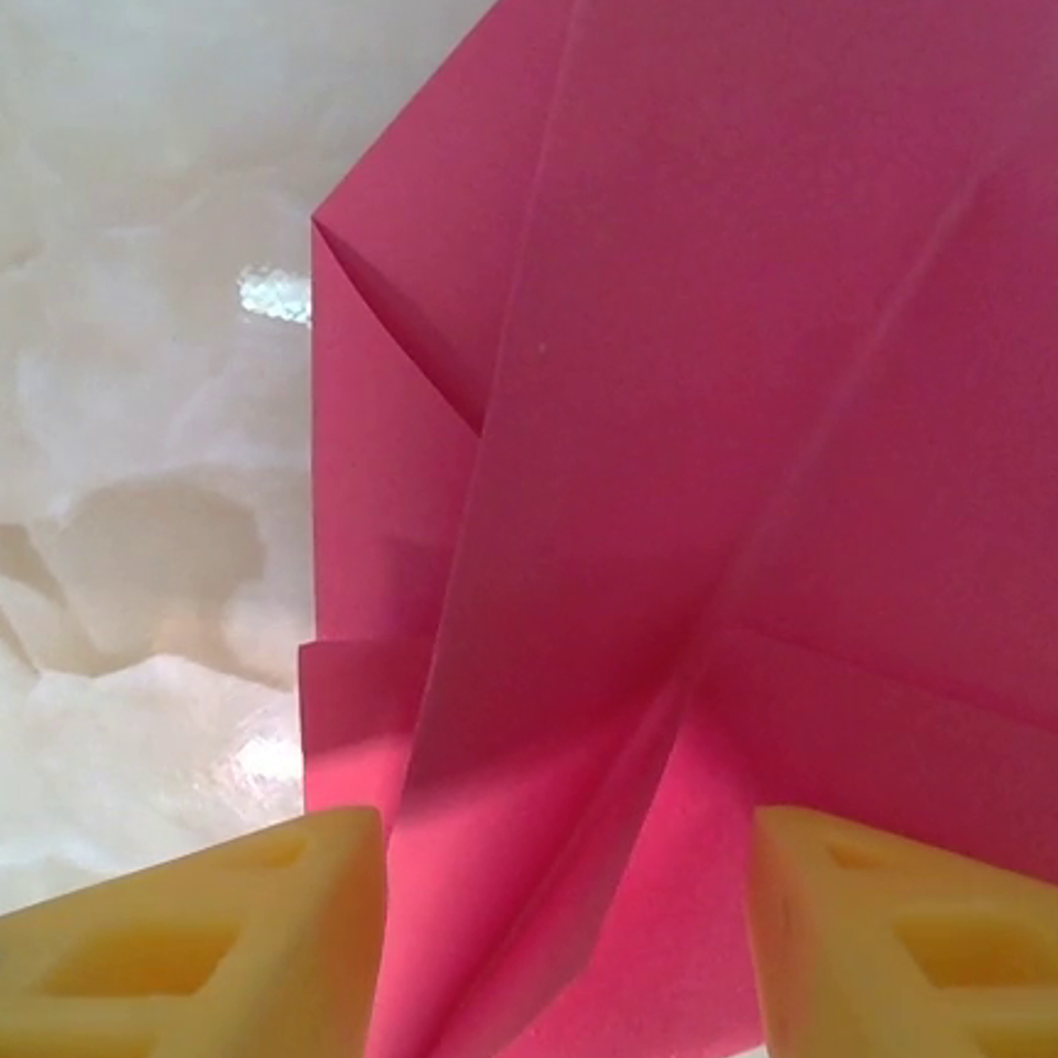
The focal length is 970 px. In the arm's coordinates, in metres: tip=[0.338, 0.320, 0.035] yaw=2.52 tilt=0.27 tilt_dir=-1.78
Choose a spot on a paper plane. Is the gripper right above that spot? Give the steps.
Paper plane: pixel (806, 380)
Spot straight below the gripper: (579, 792)
Error right in the image: about 0.023 m
Error up in the image: about 0.045 m
Image right, in the arm's axes = (cos(yaw), sin(yaw)) = (cos(2.52), sin(2.52)) = (-0.813, 0.582)
Image up, in the arm's axes = (-sin(yaw), cos(yaw)) = (-0.582, -0.813)
Move = error right * image right + error up * image up = 0.023 * (-0.813, 0.582) + 0.045 * (-0.582, -0.813) = (-0.045, -0.023) m
New position = tip + move = (0.338, 0.320) + (-0.045, -0.023) = (0.293, 0.297) m
Length of the move = sqrt((-0.045)^2 + (-0.023)^2) = 0.051 m
Lined up (within 0.02 m)? 0.051 >= 0.02, so no
